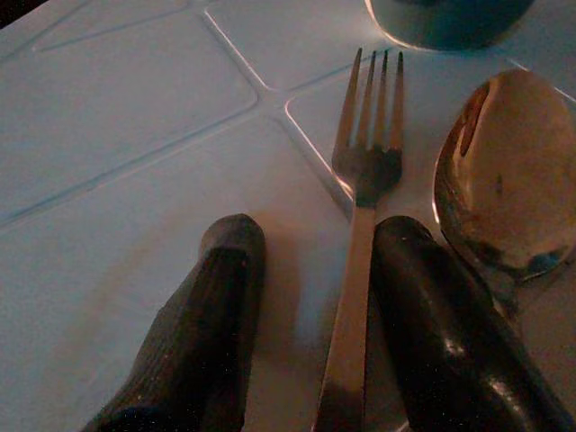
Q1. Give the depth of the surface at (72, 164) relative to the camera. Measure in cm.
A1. roughly 12.2 cm

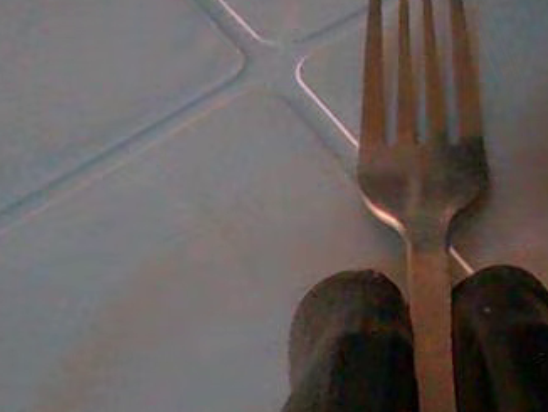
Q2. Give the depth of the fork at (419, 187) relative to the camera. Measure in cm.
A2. roughly 11.8 cm

